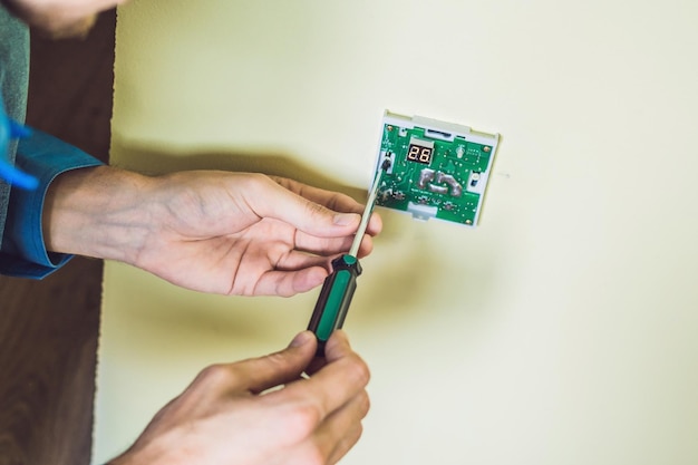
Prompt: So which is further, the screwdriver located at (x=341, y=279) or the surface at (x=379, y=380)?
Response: The surface at (x=379, y=380).

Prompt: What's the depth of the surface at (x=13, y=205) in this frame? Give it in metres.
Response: 0.822 m.

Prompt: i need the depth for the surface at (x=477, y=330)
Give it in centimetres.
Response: 86.2 cm.

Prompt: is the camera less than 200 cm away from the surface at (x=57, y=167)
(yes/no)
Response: Yes.

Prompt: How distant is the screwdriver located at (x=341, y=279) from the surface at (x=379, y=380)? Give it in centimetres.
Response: 20.9 cm.

